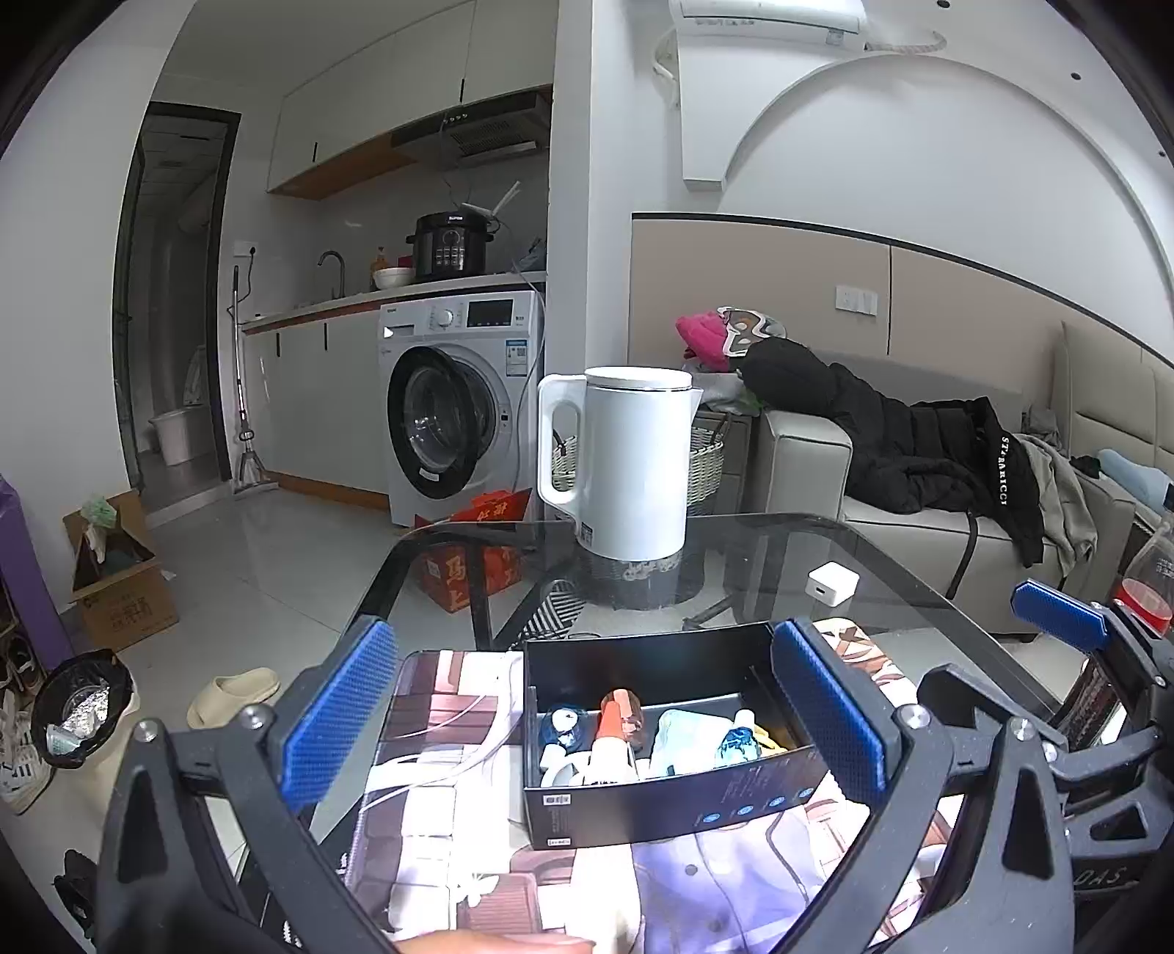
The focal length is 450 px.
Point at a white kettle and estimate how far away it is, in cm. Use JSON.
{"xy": [625, 501], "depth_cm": 53.4}
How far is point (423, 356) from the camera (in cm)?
125.5
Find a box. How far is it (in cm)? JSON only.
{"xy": [703, 671], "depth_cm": 30.6}
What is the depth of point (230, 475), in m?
1.869
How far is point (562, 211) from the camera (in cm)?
112.2
